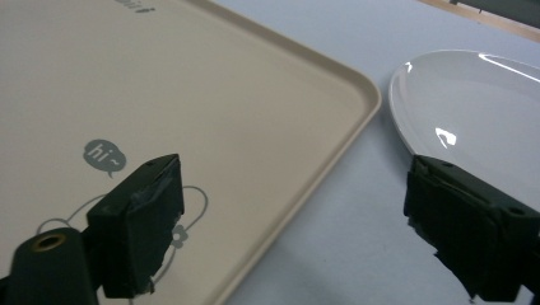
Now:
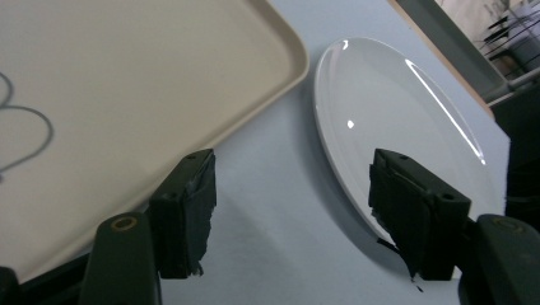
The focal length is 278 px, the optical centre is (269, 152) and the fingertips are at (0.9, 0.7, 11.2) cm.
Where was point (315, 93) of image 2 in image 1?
[394, 117]
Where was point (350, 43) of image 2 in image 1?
[415, 63]
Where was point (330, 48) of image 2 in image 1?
[396, 74]
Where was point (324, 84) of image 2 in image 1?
[399, 106]
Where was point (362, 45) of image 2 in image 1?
[428, 59]
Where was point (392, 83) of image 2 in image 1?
[474, 82]
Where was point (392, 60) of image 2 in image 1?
[466, 61]
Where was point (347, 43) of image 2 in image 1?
[410, 65]
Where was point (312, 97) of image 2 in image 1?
[393, 121]
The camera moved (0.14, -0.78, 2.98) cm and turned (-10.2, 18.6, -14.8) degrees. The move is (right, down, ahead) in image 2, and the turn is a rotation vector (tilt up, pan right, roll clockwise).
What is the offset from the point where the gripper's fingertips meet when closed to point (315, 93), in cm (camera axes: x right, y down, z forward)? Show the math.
Same point in image 1: (394, 117)
Lens distortion: small
Corrected for the turn = (394, 117) rotated by (10.2, -18.6, 14.8) degrees = (309, 91)
Disparity in x = 309 - 315 = -6 px, too small to triangulate
Estimated depth ≈ 18.2 cm
Right of the camera = (x - centre x) · depth / focal length = (315 - 269) · 18.2 / 278 = 3.0 cm
Down from the camera = (y - centre y) · depth / focal length = (93 - 152) · 18.2 / 278 = -3.9 cm
Offset = (right, down, depth) - fingertips = (3.0, -3.9, 18.2) - (0.9, 0.7, 11.2) = (2.1, -4.6, 7.0) cm
Between the fingers? no
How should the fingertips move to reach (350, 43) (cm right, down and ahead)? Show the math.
Same point in image 1: (415, 63)
Lens distortion: small
Corrected for the turn = (415, 63) rotated by (10.2, -18.6, 14.8) degrees = (342, 47)
Disparity in x = 342 - 350 = -8 px, too small to triangulate
Estimated depth ≈ 23.4 cm
Right of the camera = (x - centre x) · depth / focal length = (350 - 269) · 23.4 / 278 = 6.8 cm
Down from the camera = (y - centre y) · depth / focal length = (43 - 152) · 23.4 / 278 = -9.2 cm
Offset = (right, down, depth) - fingertips = (6.8, -9.2, 23.4) - (0.9, 0.7, 11.2) = (5.9, -9.9, 12.2) cm
Between the fingers? no
